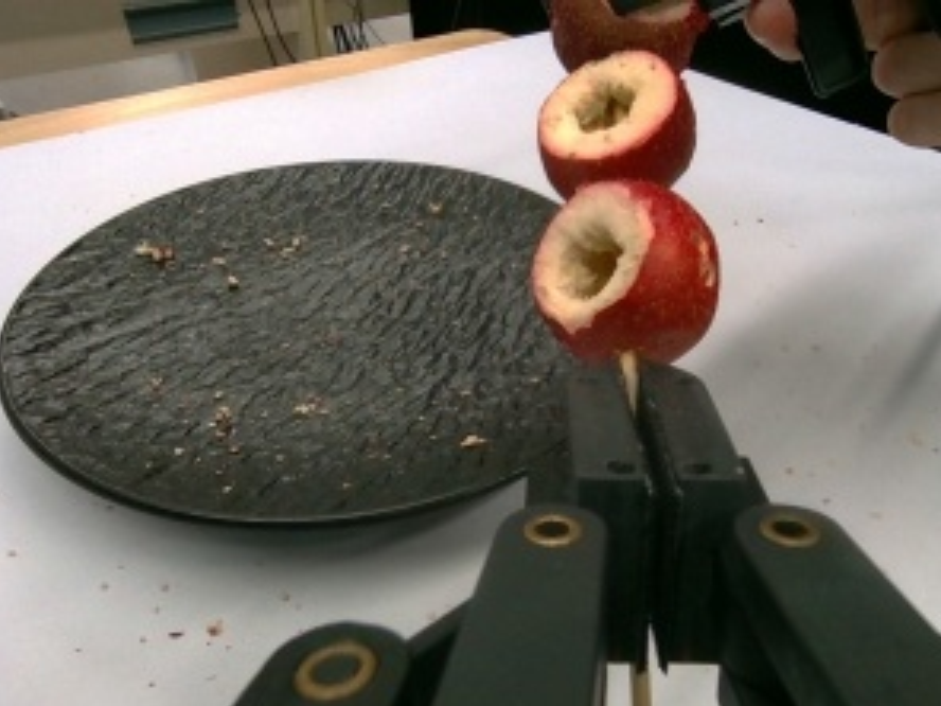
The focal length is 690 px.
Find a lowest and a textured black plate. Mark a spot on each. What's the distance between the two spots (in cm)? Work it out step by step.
Lowest: at (624, 268), depth ≈ 10.2 cm
Textured black plate: at (208, 335), depth ≈ 23.4 cm
Offset across the image ≈ 12.9 cm
Depth offset = 23.4 − 10.2 = 13.2 cm
Total distance = √(offset across the image² + depth offset²) = √(12.9² + 13.2²) = 18.5 cm
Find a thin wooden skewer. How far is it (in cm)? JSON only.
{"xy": [627, 376], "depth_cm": 10.6}
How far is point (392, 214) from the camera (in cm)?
30.2
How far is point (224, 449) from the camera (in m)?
0.193
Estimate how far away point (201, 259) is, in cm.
26.4
